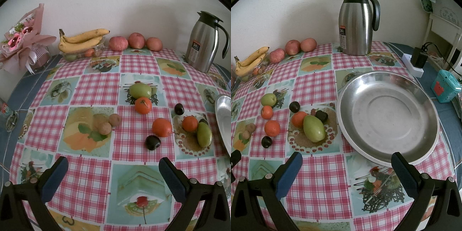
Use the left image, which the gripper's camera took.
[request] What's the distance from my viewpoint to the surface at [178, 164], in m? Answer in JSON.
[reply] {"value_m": 0.170}
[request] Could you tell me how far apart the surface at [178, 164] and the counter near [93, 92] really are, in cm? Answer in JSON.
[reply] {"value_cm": 26.5}
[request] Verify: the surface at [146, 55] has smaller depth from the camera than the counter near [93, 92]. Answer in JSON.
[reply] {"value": false}
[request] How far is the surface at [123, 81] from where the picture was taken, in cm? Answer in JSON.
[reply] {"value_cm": 29.6}
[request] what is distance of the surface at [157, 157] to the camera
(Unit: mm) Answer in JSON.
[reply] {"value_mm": 184}
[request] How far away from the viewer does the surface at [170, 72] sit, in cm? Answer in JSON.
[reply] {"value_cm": 31.0}
